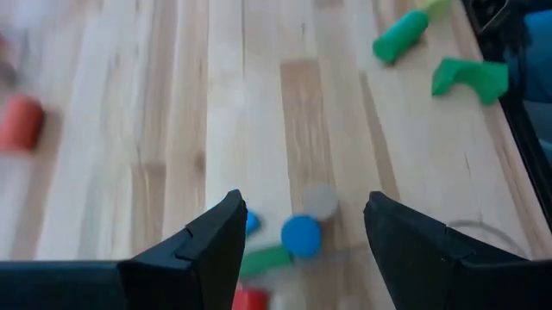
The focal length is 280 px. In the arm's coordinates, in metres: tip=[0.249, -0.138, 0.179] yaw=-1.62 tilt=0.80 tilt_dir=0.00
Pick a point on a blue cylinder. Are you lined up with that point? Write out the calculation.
Blue cylinder: at (301, 234)
Where the gripper would land if lowered vertically: (300, 246)
Offset right in the picture ≈ 0.002 m
Offset up in the picture ≈ 0.008 m
Picture right, in the arm's axes = (cos(yaw), sin(yaw)) = (cos(-1.62), sin(-1.62)) = (-0.049, -0.999)
Picture up, in the arm's axes = (-sin(yaw), cos(yaw)) = (0.999, -0.049)
Move = offset right × picture right + offset up × picture up = 0.002 × (-0.049, -0.999) + 0.008 × (0.999, -0.049) = (0.008, -0.002) m
Goal = tip + move = (0.249, -0.138) + (0.008, -0.002) = (0.257, -0.140) m
Length of the move = √(0.008² + (-0.002)²) = 0.008 m
Lined up (within 0.02 m)? 0.008 < 0.02, so yes
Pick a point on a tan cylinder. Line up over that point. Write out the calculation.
Tan cylinder: at (321, 202)
Where the gripper would land if lowered vertically: (300, 246)
Offset right in the picture ≈ 0.017 m
Offset up in the picture ≈ 0.032 m
Picture right, in the arm's axes = (cos(yaw), sin(yaw)) = (cos(-1.62), sin(-1.62)) = (-0.049, -0.999)
Picture up, in the arm's axes = (-sin(yaw), cos(yaw)) = (0.999, -0.049)
Move = offset right × picture right + offset up × picture up = 0.017 × (-0.049, -0.999) + 0.032 × (0.999, -0.049) = (0.031, -0.019) m
Goal = tip + move = (0.249, -0.138) + (0.031, -0.019) = (0.280, -0.157) m
Length of the move = √(0.031² + (-0.019)²) = 0.036 m
Lined up to begin with (within 0.02 m)? 0.036 ≥ 0.02, so no
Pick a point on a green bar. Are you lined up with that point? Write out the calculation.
Green bar: at (262, 257)
Where the gripper would land if lowered vertically: (300, 246)
Offset right in the picture ≈ -0.033 m
Offset up in the picture ≈ -0.003 m
Picture right, in the arm's axes = (cos(yaw), sin(yaw)) = (cos(-1.62), sin(-1.62)) = (-0.049, -0.999)
Picture up, in the arm's axes = (-sin(yaw), cos(yaw)) = (0.999, -0.049)
Move = offset right × picture right + offset up × picture up = -0.033 × (-0.049, -0.999) + (-0.003) × (0.999, -0.049) = (-0.001, 0.033) m
Goal = tip + move = (0.249, -0.138) + (-0.001, 0.033) = (0.248, -0.105) m
Length of the move = √((-0.001)² + 0.033²) = 0.033 m
Lined up (within 0.02 m)? 0.033 ≥ 0.02, so no
